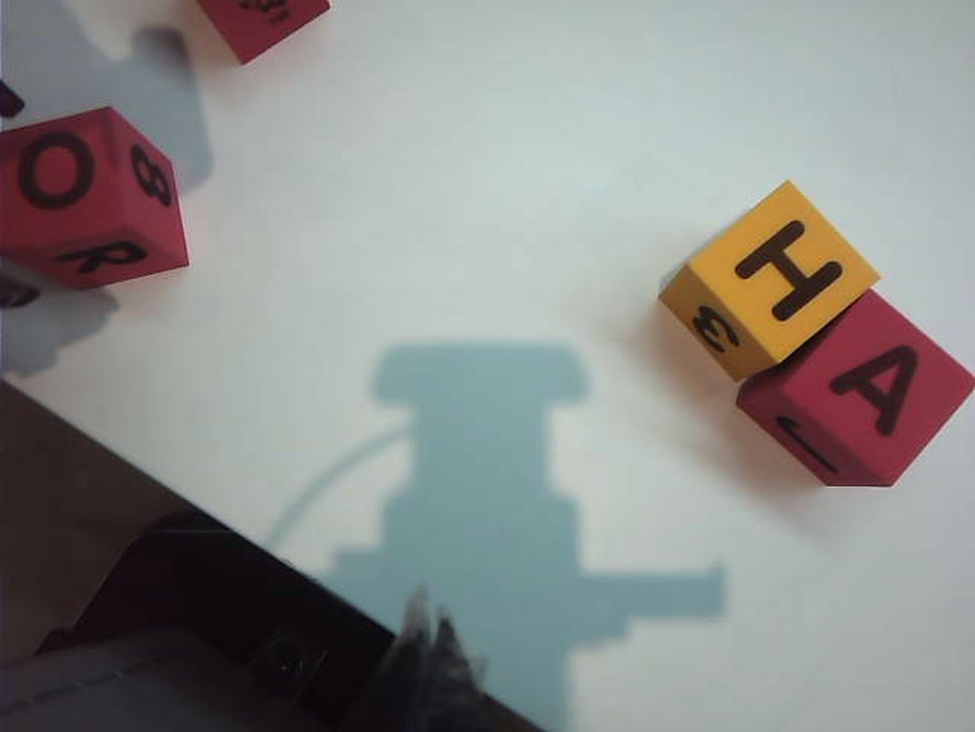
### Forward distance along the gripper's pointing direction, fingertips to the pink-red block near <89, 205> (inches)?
7.5 in

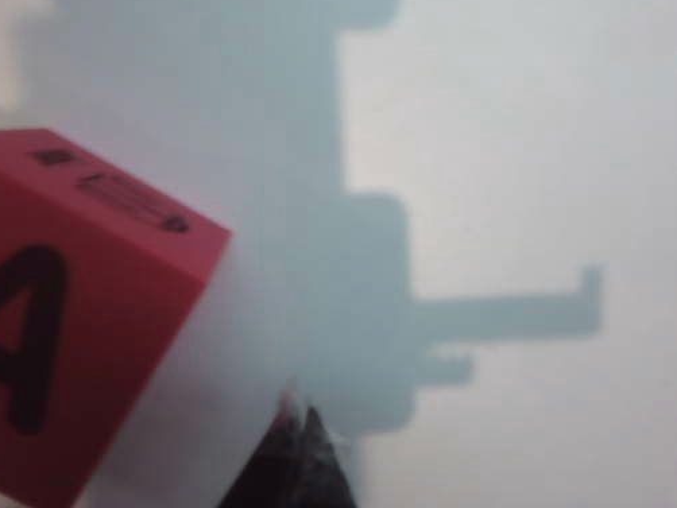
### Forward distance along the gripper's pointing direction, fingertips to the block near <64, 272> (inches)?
0.7 in

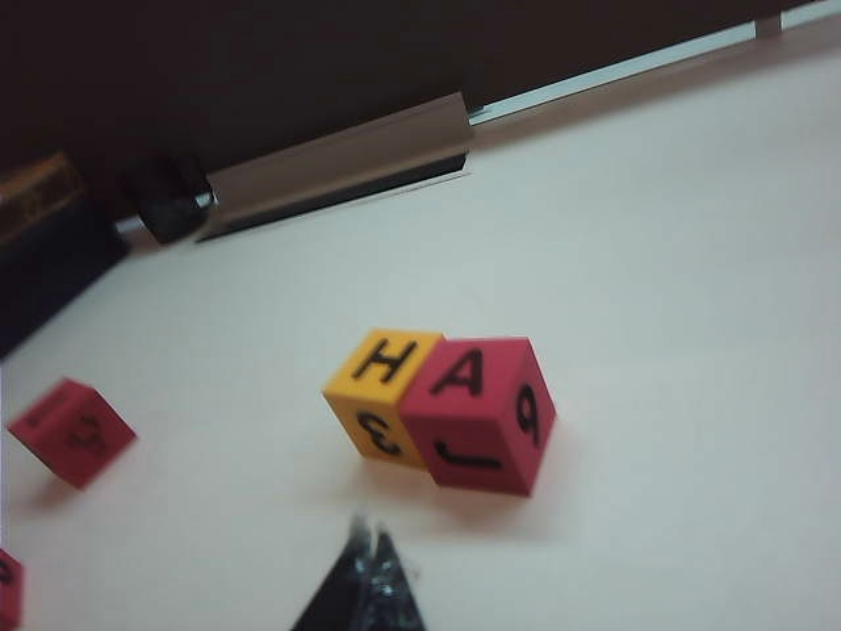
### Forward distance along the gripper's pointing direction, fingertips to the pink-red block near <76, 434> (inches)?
9.4 in

